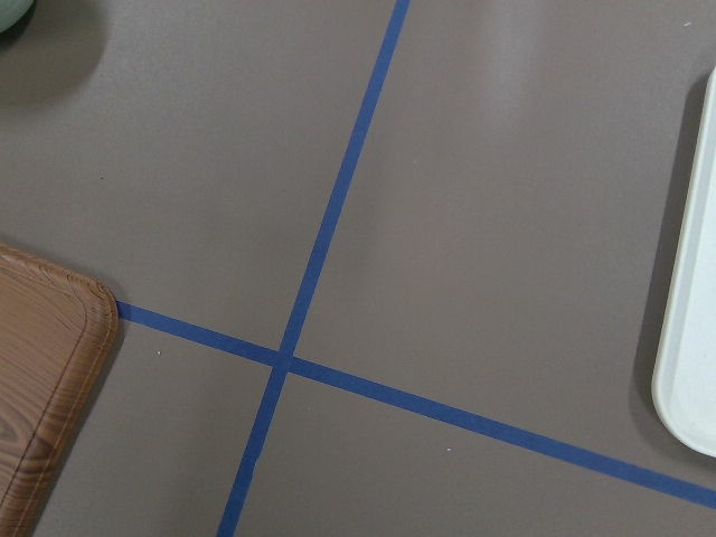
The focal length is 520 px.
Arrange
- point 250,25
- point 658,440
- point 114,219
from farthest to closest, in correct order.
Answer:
point 250,25 > point 114,219 > point 658,440

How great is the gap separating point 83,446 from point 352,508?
17.2 cm

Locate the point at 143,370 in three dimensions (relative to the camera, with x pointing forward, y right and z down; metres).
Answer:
(0.332, -0.137, 0.063)

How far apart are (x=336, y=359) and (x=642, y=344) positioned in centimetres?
18.6

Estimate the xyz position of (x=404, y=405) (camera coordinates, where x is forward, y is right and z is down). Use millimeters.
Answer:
(317, 28, 82)

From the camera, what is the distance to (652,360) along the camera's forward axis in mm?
311

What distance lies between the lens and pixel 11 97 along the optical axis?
38.3 centimetres

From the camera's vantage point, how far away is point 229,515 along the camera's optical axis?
310 millimetres

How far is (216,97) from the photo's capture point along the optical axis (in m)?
0.371

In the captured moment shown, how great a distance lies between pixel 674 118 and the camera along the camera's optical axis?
1.127 feet

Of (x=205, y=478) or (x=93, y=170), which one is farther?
(x=93, y=170)

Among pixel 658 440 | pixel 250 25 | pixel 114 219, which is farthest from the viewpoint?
pixel 250 25

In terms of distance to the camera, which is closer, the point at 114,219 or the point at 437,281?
the point at 437,281

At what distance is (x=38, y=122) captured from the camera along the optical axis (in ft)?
1.237

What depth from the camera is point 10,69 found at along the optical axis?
38.9cm

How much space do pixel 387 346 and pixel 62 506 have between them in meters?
0.222

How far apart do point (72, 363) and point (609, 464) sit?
328 millimetres

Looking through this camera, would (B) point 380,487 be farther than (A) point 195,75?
No

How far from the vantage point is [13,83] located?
0.386 m

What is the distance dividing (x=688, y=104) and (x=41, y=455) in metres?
0.470

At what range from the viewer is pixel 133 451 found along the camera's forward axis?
1.055 ft

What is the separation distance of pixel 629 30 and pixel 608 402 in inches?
9.98

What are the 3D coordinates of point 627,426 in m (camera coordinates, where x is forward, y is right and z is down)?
(0.305, 0.158, 0.091)
